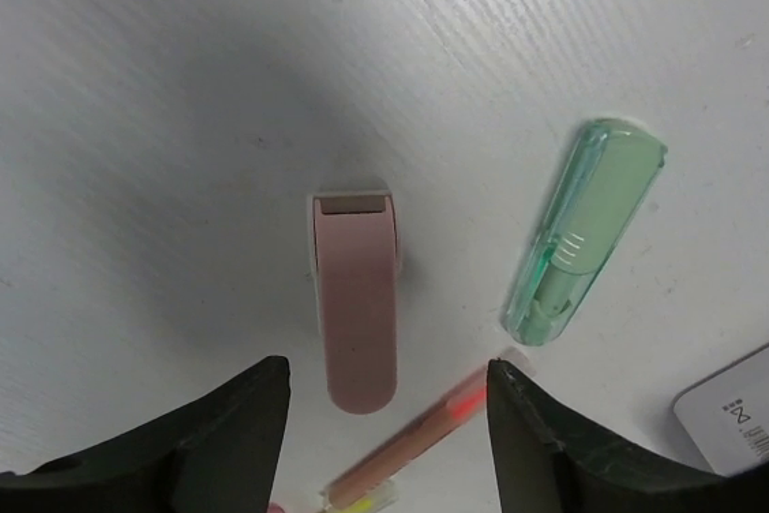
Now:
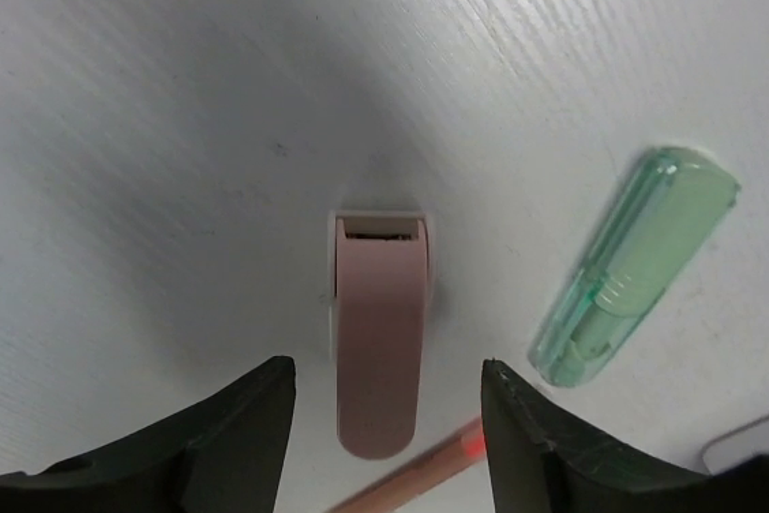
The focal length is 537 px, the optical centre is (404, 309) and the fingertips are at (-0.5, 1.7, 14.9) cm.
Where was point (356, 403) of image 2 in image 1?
[342, 360]
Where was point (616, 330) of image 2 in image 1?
[575, 288]
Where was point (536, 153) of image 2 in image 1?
[485, 132]
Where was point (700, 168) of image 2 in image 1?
[630, 135]
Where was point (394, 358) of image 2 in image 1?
[372, 318]
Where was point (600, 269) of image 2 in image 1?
[553, 232]
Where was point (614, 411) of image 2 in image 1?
[584, 367]
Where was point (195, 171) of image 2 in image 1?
[186, 165]
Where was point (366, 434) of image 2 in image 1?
[353, 389]
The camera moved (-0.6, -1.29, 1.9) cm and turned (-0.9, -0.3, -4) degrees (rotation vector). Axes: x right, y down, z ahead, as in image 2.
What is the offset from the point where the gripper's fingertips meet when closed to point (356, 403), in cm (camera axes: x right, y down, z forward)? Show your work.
Match in image 1: (342, 360)
Lens distortion: small
Without the rotation = (342, 360) rotated by (0.9, 0.3, 4) degrees = (342, 347)
Disparity in y = 347 − 403 = -56 px
Pixels from centre = 347 − 309 = 38 px
Depth = (focal length × move down − pixels from centre × move ahead) / disparity = (537 × (-1.29) − 38 × 1.9) / (-56) = (-692.73 − 72.2) / (-56) = -764.93 / (-56) = 13.7 cm
Right of the camera = (x − centre x) × depth / focal length = (356 − 404) × 13.7 / 537 = -1.2 cm
Down from the camera = (y − centre y) × depth / focal length = (403 − 309) × 13.7 / 537 = 2.4 cm
Offset = (right, down, depth) − fingertips = (-1.2, 2.4, 13.7) − (-0.5, 1.7, 14.9) = (-0.7, 0.7, -1.2) cm
Would closing now pinch that exact spot? yes
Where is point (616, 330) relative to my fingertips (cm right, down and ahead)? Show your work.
Match in image 1: (575, 288)
Lens distortion: small
Without the rotation = (575, 288) rotated by (0.9, 0.3, 4) degrees = (580, 292)
Disparity in y = 292 − 330 = -38 px
Pixels from centre = 292 − 309 = -17 px
Depth = (focal length × move down − pixels from centre × move ahead) / disparity = (537 × (-1.29) − (-17) × 1.9) / (-38) = (-692.73 − (-32.3)) / (-38) = -660.43 / (-38) = 17.4 cm
Right of the camera = (x − centre x) × depth / focal length = (616 − 404) × 17.4 / 537 = 6.9 cm
Down from the camera = (y − centre y) × depth / focal length = (330 − 309) × 17.4 / 537 = 0.7 cm
Offset = (right, down, depth) − fingertips = (6.9, 0.7, 17.4) − (-0.5, 1.7, 14.9) = (7.4, -1.0, 2.5) cm
Would closing now pinch that exact spot? no
